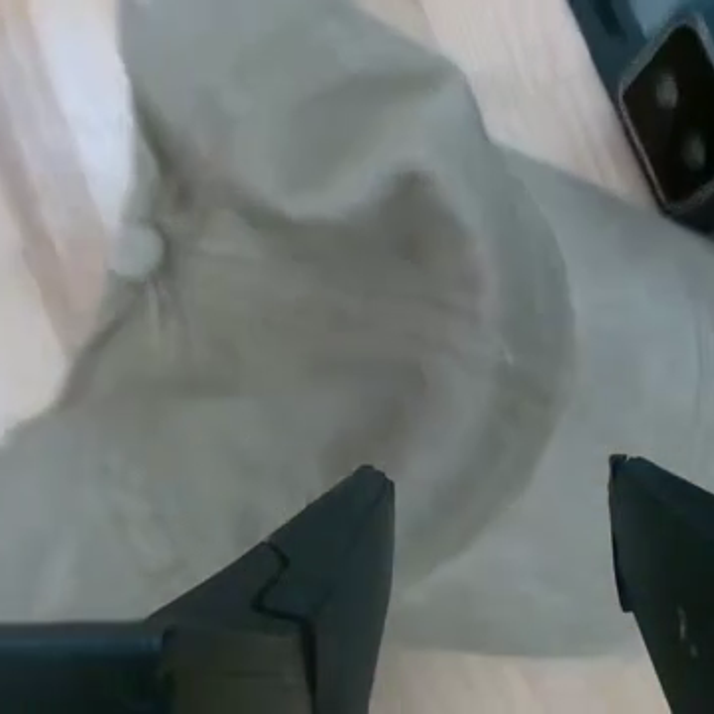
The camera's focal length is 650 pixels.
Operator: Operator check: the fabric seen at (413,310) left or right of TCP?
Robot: left
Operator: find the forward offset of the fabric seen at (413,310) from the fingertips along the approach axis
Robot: 1.9 inches
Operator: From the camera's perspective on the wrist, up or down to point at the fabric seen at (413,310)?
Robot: up
